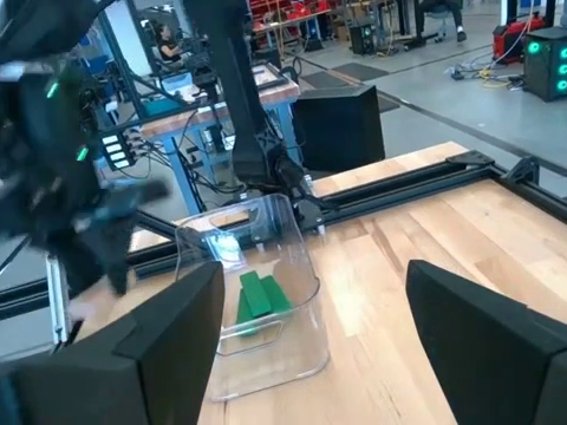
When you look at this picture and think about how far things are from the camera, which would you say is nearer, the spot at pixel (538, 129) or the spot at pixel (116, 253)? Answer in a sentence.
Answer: The spot at pixel (116, 253) is closer.
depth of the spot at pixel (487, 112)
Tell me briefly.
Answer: About 320 cm.
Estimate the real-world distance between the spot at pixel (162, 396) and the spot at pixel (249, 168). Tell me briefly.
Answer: Roughly 54 cm.
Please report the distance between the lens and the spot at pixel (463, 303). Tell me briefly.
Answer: 8 cm.
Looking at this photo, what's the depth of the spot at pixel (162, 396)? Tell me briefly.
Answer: Maybe 6 cm.
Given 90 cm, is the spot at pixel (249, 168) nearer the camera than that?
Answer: Yep.
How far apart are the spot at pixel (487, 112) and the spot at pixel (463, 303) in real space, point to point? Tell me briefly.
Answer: About 366 cm.
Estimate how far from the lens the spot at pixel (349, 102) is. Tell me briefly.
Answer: Roughly 240 cm.
